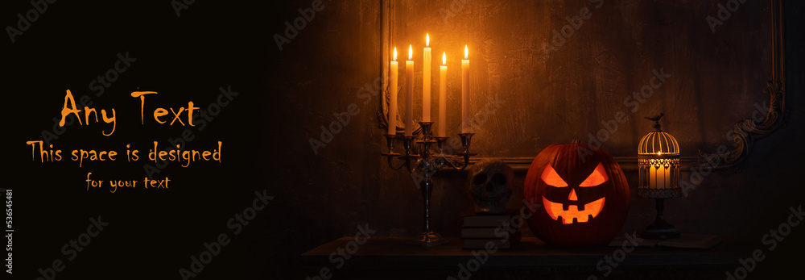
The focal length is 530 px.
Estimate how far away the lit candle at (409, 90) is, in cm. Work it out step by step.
Edges: (409, 45), (408, 136)
Physical size ~ 33.7 cm
Apparent size = sqrt((409 - 408)**2 + (136 - 45)**2) = 91 px
Depth = focal length * physical size / apparent size = 530 * 33.7 / 91 = 196.3 cm
